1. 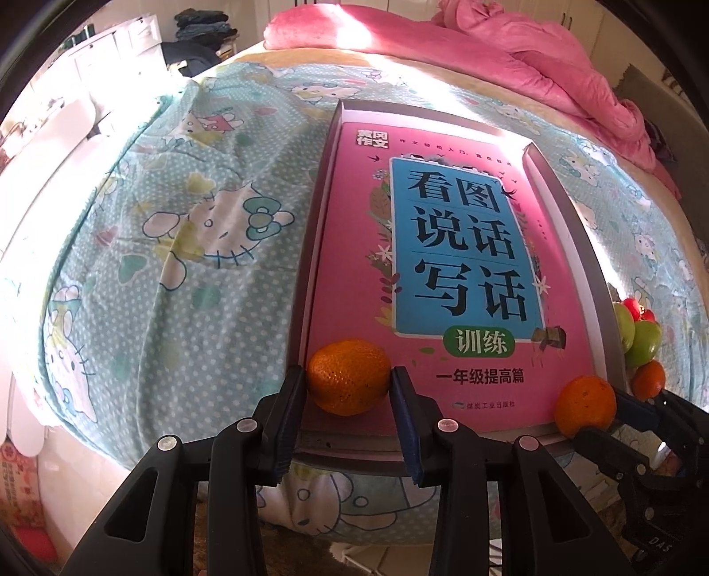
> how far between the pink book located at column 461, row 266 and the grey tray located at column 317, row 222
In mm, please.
101
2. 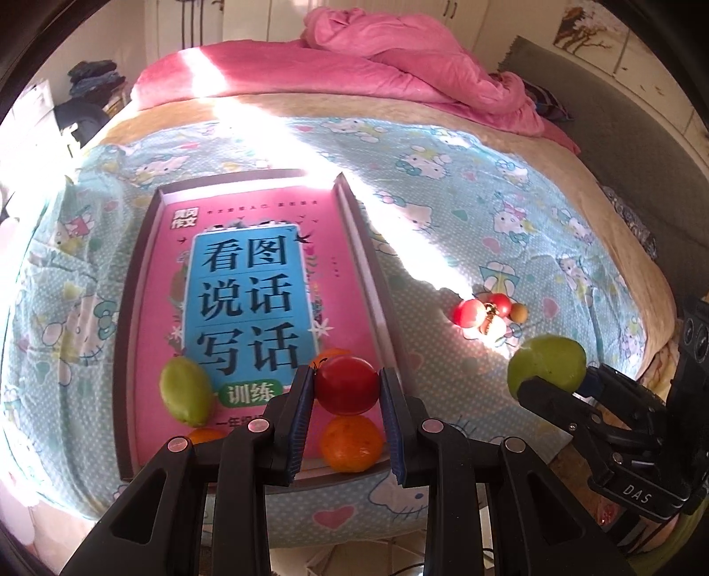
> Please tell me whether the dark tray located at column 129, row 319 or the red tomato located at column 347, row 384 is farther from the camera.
dark tray
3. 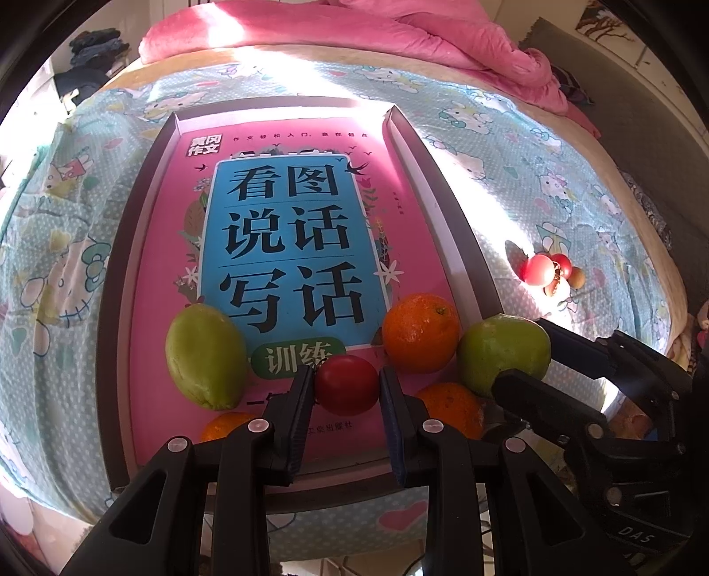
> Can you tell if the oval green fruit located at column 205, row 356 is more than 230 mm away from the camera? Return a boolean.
False
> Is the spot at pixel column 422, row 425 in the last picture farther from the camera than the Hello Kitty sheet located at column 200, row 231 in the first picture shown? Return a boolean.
False
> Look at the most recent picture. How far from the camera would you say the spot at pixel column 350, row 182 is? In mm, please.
203
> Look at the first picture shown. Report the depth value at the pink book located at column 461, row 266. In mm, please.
175
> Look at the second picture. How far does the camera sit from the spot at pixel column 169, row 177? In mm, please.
297
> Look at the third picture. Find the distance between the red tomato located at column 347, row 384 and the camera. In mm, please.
112
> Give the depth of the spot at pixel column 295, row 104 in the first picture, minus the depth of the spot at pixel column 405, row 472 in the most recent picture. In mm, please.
181
